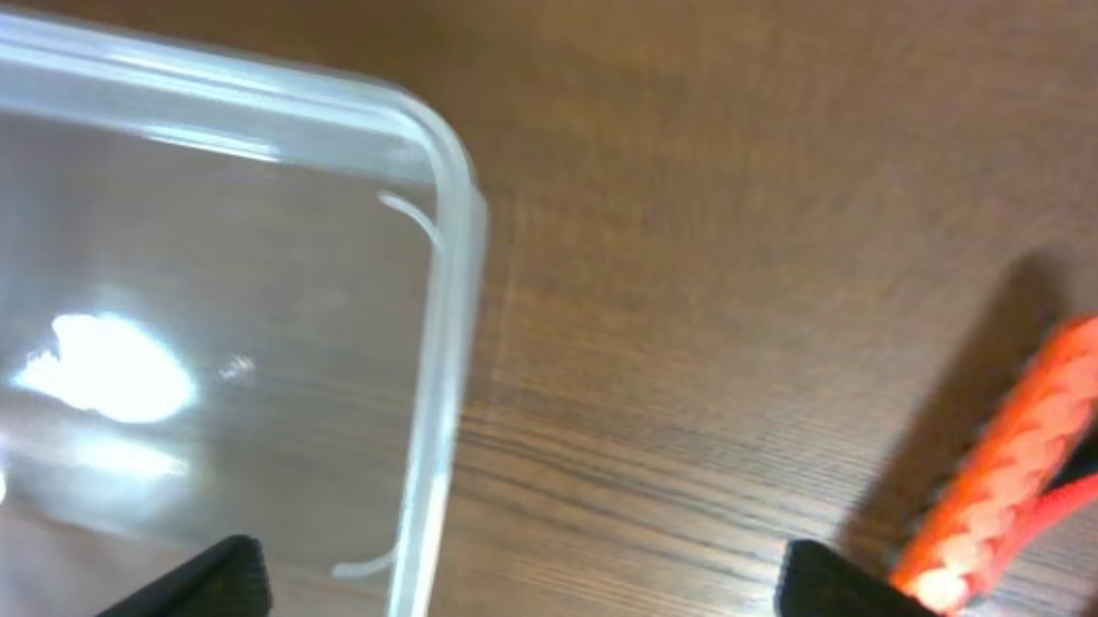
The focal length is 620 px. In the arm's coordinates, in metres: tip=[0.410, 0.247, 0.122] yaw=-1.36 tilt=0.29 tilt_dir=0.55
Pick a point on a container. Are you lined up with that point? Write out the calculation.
Container: pixel (197, 212)
Going straight down, the gripper lands at: (553, 383)
Gap right in the picture ≈ -0.131 m
Gap up in the picture ≈ 0.060 m
Picture right, in the arm's axes = (cos(yaw), sin(yaw)) = (cos(-1.36), sin(-1.36)) = (0.209, -0.978)
Picture up, in the arm's axes = (-sin(yaw), cos(yaw)) = (0.978, 0.209)
Move = gap right × picture right + gap up × picture up = -0.131 × (0.209, -0.978) + 0.060 × (0.978, 0.209) = (0.031, 0.141) m
Goal = tip + move = (0.410, 0.247) + (0.031, 0.141) = (0.441, 0.388) m
Distance to move = √(0.031² + 0.141²) = 0.144 m
Lined up (within 0.02 m)? 0.144 ≥ 0.02, so no
